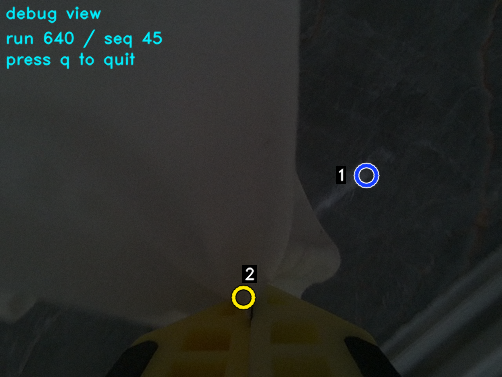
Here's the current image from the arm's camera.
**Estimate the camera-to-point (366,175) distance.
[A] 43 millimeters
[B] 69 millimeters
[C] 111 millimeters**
C

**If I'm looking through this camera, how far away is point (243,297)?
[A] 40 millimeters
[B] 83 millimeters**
B

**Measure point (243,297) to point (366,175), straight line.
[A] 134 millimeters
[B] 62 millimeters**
B

